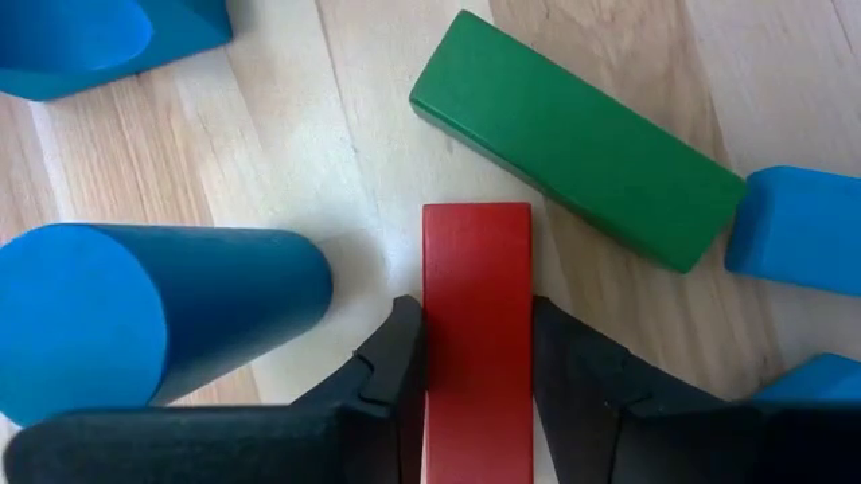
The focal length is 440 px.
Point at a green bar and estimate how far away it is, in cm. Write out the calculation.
Location: (509, 102)
Opposite edges: (433, 56), (717, 232)
Span in the image = √((717 − 433)² + (232 − 56)²) = 334 px
Physical span ≈ 7.4 cm
Distance = focal length × physical span / span in the image = 440 × 7.4 / 334 = 9.7 cm
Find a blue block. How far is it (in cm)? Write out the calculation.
Location: (797, 230)
Opposite edges: (791, 283), (813, 171)
Span in the image = √((813 − 791)² + (283 − 171)²) = 114 px
Physical span ≈ 2.4 cm
Distance = focal length × physical span / span in the image = 440 × 2.4 / 114 = 9.3 cm
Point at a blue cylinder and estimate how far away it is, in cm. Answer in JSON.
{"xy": [144, 308], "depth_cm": 5.6}
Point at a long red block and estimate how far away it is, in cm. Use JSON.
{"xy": [476, 234], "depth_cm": 9.8}
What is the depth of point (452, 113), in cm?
9.9
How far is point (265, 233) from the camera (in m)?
0.100
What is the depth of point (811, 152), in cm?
10.4
